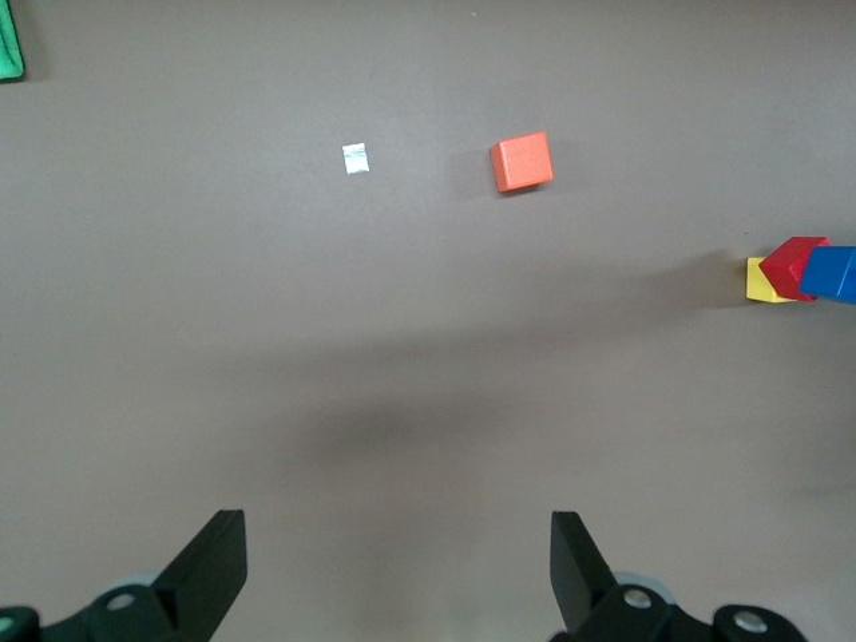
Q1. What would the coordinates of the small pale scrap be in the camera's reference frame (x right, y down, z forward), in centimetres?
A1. (-8.4, -18.9, 56.4)

